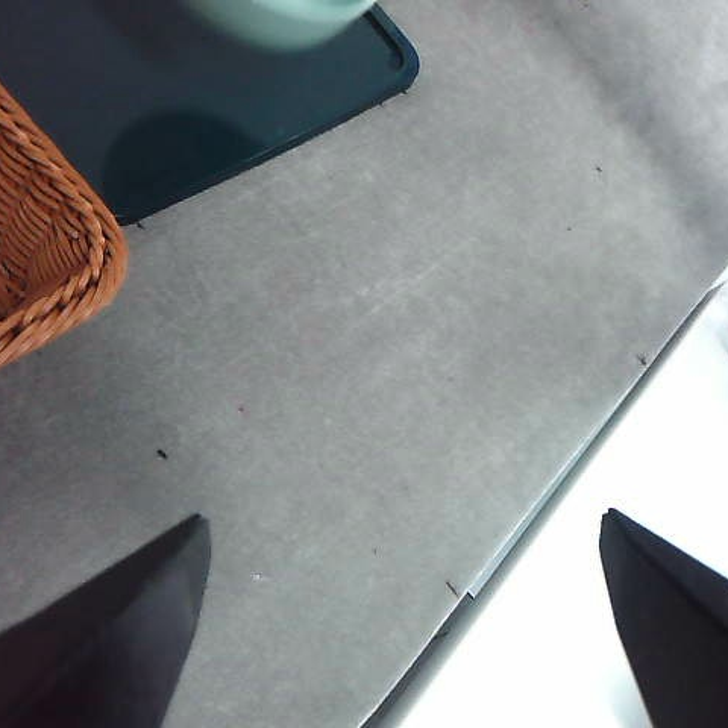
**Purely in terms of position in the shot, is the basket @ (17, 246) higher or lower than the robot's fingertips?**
higher

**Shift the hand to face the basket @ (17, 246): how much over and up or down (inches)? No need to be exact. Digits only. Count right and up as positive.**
[-7, 1]

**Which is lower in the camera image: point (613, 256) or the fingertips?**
the fingertips

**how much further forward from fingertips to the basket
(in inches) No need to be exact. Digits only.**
8

